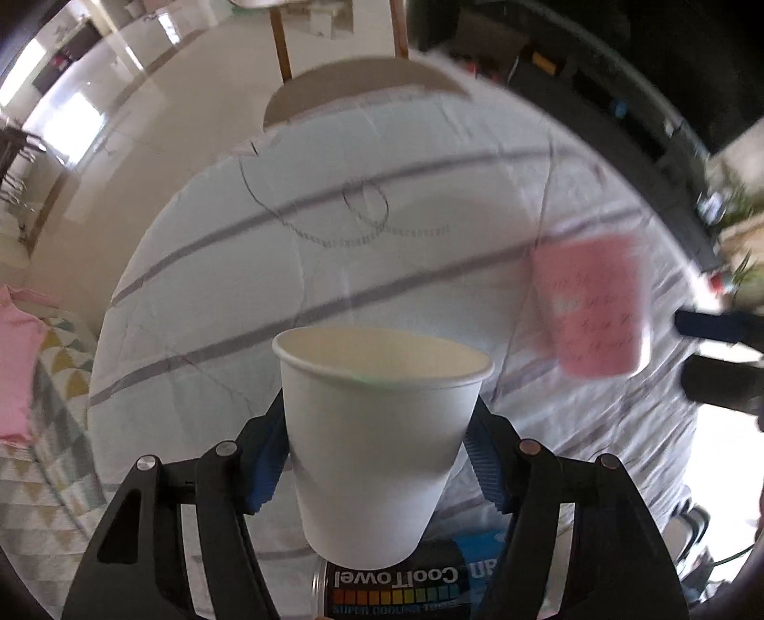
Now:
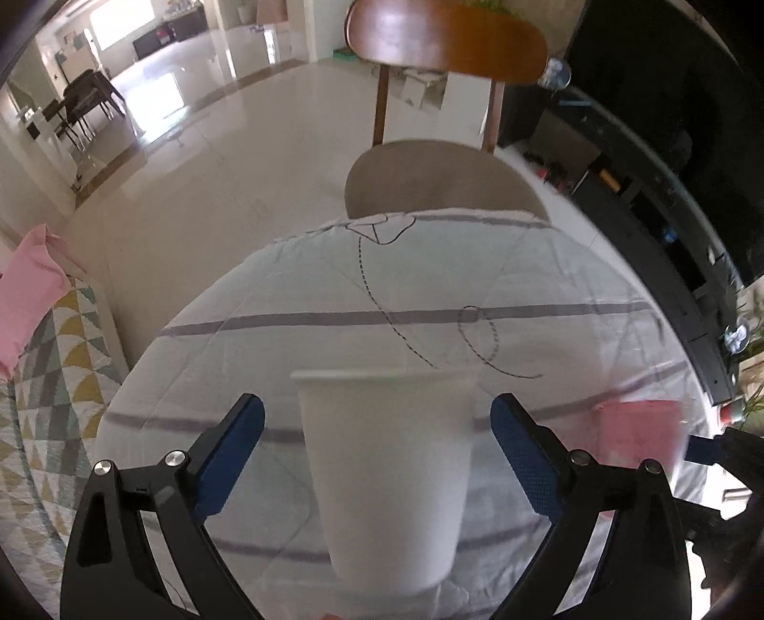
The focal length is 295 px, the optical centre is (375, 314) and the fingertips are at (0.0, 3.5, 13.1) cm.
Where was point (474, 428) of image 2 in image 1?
[382, 296]
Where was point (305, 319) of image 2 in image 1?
[205, 242]
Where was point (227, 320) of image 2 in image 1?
[147, 271]
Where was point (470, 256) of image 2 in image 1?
[346, 137]
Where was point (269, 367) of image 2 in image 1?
[185, 295]
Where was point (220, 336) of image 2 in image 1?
[145, 287]
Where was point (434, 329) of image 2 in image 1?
[320, 210]
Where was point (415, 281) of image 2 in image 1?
[295, 174]
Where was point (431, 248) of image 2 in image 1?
[309, 142]
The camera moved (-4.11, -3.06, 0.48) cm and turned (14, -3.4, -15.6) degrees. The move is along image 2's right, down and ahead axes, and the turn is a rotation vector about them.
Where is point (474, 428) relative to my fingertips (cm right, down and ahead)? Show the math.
Same point in image 1: (382, 296)
Lens distortion: too large to triangulate
Depth by eye ~ 13.7 cm
Right of the camera ~ 5.1 cm
Down from the camera ~ 5.8 cm
Offset = (right, down, depth) - fingertips = (5.1, 5.8, 13.7) - (0.0, 3.5, 13.1) = (5.1, 2.3, 0.6) cm
Would closing now pinch that exact spot? no
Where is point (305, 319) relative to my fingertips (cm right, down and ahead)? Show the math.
Same point in image 1: (205, 242)
Lens distortion: too large to triangulate
Depth by eye ~ 15.4 cm
Right of the camera = (x - centre x) * depth / focal length = (305 - 375) * 15.4 / 295 = -3.7 cm
Down from the camera = (y - centre y) * depth / focal length = (319 - 314) * 15.4 / 295 = 0.3 cm
Offset = (right, down, depth) - fingertips = (-3.7, 0.3, 15.4) - (0.0, 3.5, 13.1) = (-3.7, -3.2, 2.3) cm
Would closing now pinch that exact spot? no
